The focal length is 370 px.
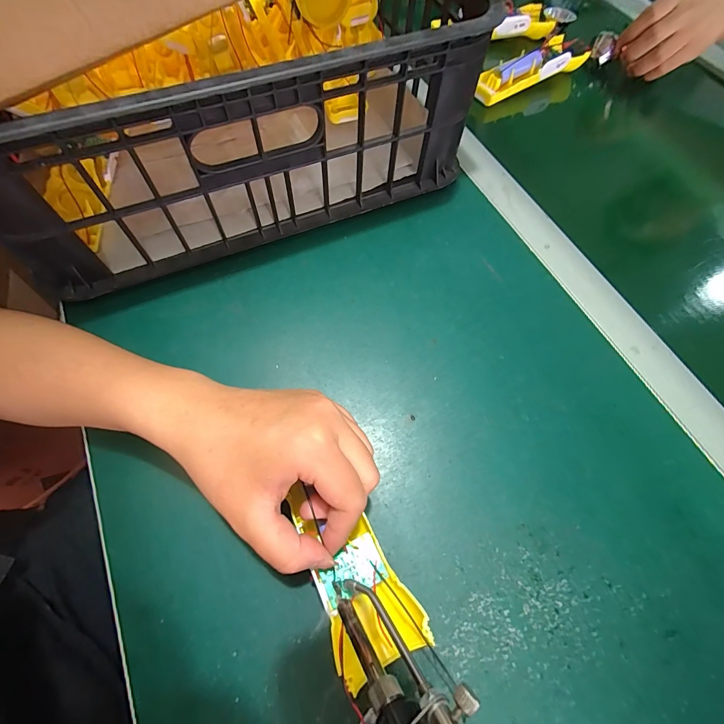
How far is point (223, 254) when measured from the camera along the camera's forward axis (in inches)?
13.03

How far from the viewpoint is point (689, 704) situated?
0.687 feet

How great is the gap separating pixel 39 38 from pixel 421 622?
0.357 meters

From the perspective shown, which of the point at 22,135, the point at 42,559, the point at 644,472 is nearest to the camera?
the point at 22,135

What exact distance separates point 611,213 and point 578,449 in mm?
944

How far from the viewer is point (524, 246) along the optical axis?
35.1cm

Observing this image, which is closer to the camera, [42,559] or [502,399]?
[502,399]

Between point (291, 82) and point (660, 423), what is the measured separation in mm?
352

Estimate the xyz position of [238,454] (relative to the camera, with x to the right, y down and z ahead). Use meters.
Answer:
(-0.061, 0.046, 0.185)

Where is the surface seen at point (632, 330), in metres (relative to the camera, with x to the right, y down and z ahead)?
(0.229, -0.026, 0.314)

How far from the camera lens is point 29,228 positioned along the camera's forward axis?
0.251m

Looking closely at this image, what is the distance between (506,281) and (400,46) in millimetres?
195

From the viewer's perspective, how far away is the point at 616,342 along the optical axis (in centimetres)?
31.2

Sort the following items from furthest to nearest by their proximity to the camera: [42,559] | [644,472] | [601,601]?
1. [42,559]
2. [644,472]
3. [601,601]

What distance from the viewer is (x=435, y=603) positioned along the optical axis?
229 millimetres

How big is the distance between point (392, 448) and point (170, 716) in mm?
193

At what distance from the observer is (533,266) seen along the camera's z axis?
343mm

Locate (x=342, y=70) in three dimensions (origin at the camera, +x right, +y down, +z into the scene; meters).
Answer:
(-0.013, -0.192, 0.244)

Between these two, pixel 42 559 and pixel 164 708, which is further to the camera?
pixel 42 559

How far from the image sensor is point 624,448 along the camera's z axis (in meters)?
0.272

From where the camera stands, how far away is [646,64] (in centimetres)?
45.3

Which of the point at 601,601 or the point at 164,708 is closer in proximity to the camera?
the point at 164,708

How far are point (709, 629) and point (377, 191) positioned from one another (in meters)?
0.408
